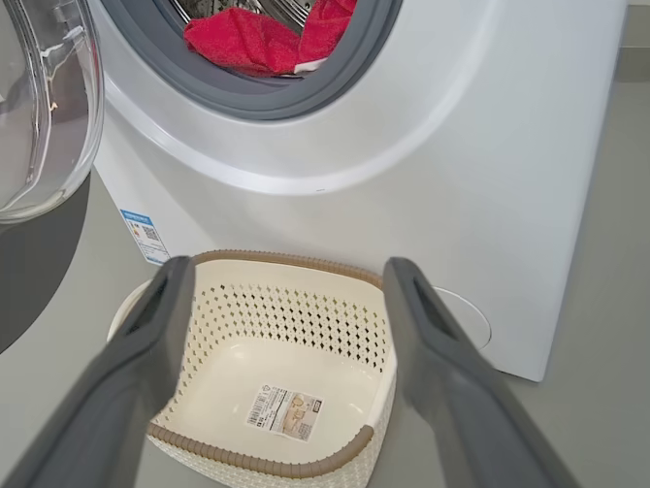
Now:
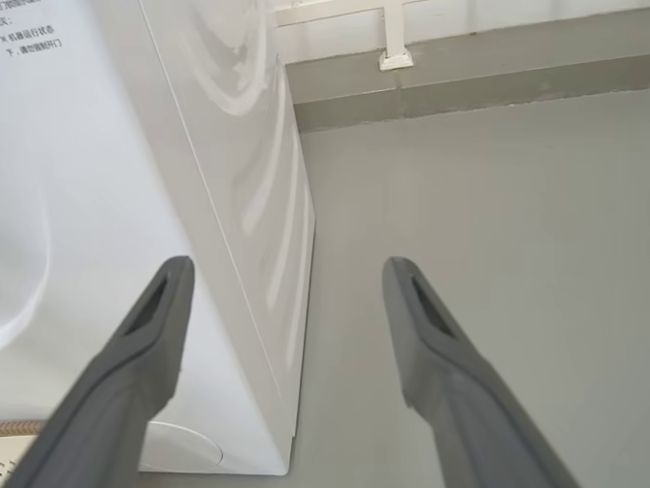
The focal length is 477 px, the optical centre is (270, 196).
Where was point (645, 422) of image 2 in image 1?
out of view
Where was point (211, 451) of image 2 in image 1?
[487, 334]
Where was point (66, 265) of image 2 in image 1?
[465, 117]
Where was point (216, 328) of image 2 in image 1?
[581, 210]
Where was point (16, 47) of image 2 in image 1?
out of view
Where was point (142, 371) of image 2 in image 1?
on the gripper
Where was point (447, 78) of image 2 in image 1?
out of view
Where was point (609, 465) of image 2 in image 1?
out of view
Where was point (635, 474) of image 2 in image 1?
out of view
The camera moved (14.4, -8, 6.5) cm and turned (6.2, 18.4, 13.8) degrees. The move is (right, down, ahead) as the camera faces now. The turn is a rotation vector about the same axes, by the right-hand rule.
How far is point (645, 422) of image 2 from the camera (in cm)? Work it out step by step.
Match in image 1: out of view, so can't triangulate
Depth ≈ 42.7 cm
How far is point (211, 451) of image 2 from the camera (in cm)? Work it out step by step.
Match in image 1: (487, 334)
Lens distortion: small
Without the rotation = (487, 334) rotated by (-6.2, -18.4, -13.8) degrees = (356, 340)
Parallax in x = 356 - 211 = 145 px
Pixels from centre = 356 - 270 = 86 px
Depth = (focal length * move right - pixels from centre * move ahead) / parallax = (477 * 14.4 - 86 * 6.5) / 145 = (6868.8 - 559) / 145 = 6309.8 / 145 = 43.5 cm
